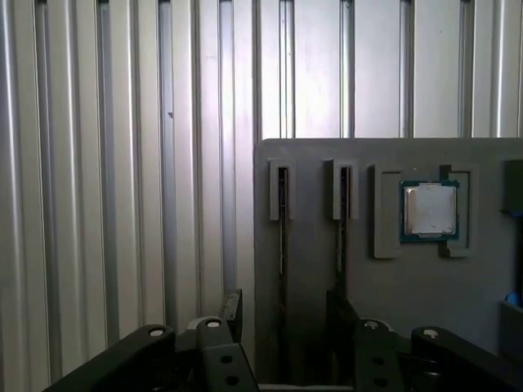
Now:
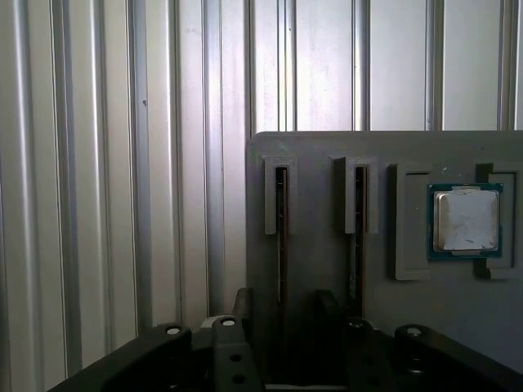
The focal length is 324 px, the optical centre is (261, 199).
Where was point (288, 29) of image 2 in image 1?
[288, 54]
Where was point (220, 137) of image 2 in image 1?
[232, 143]
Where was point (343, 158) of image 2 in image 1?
[331, 160]
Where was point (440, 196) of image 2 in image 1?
[409, 190]
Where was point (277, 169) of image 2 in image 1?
[279, 169]
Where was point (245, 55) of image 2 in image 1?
[253, 76]
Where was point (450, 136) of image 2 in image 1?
[419, 143]
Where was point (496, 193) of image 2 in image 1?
[454, 188]
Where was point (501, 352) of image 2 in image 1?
[459, 316]
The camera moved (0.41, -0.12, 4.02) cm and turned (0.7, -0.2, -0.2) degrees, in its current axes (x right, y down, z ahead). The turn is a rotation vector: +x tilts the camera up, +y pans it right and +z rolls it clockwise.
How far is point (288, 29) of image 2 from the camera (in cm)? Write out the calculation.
Match in image 1: (288, 54)
Lens distortion: small
Without the rotation = (288, 54) rotated by (-0.7, 0.2, 0.2) degrees = (289, 59)
Disparity in y = 59 - 29 = 30 px
Pixels from centre = 59 - 199 = -140 px
Depth = (focal length * move down - pixels from centre * move ahead) / disparity = (324 * (-0.12) - (-140) * 4.02) / 30 = (-38.88 - (-562.8)) / 30 = 523.92 / 30 = 17.5 cm
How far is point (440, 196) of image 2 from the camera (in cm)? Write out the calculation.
Match in image 1: (409, 190)
Lens distortion: small
Without the rotation = (409, 190) rotated by (-0.7, 0.2, 0.2) degrees = (410, 194)
Disparity in x = 410 - 440 = -30 px
Pixels from centre = 410 - 261 = 149 px
Depth = (focal length * move right - pixels from centre * move ahead) / disparity = (324 * 0.41 - 149 * 4.02) / (-30) = (132.84 - 598.98) / (-30) = -466.14 / (-30) = 15.5 cm
